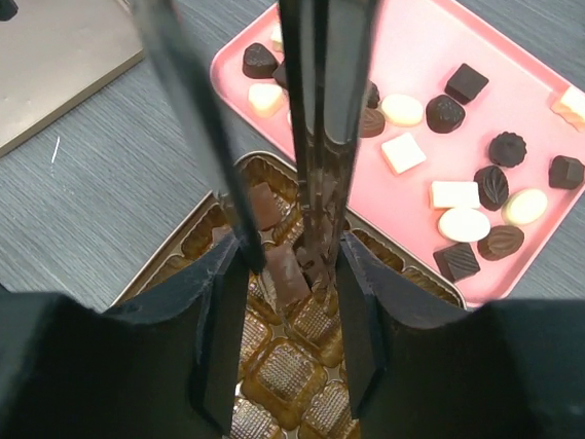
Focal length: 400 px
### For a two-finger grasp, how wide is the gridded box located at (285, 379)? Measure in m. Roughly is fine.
Roughly 0.04 m

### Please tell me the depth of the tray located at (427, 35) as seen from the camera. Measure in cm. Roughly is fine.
Roughly 37 cm

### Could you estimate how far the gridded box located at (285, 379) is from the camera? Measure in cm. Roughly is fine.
Roughly 28 cm

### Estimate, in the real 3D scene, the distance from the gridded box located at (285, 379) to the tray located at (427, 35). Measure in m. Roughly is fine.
Roughly 0.32 m

